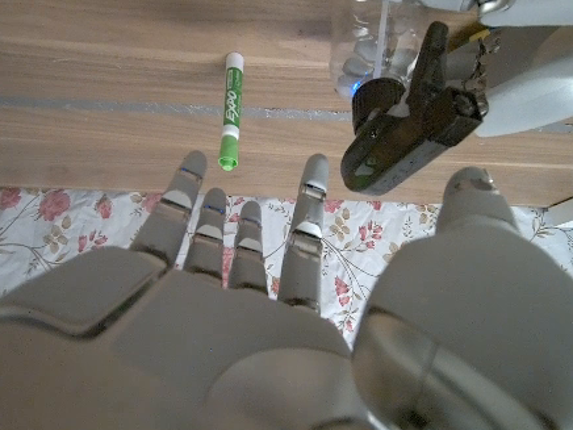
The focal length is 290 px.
Seen from the camera, the point at (x=72, y=211) lies at a depth of 59 centimeters.
The estimated depth of the point at (x=351, y=270) from the camera is 62 centimeters.
The point at (x=413, y=225) lies at roughly 66 centimeters from the camera.
The image puts the point at (x=151, y=80) at a depth of 34 centimeters.
Comparing the point at (x=209, y=57) with the point at (x=149, y=120), the nearer to the camera is the point at (x=209, y=57).
Seen from the camera, the point at (x=20, y=258) lies at a depth of 56 centimeters.
A straight line from the point at (x=20, y=258) to the point at (x=209, y=57) would be 55 centimeters long.
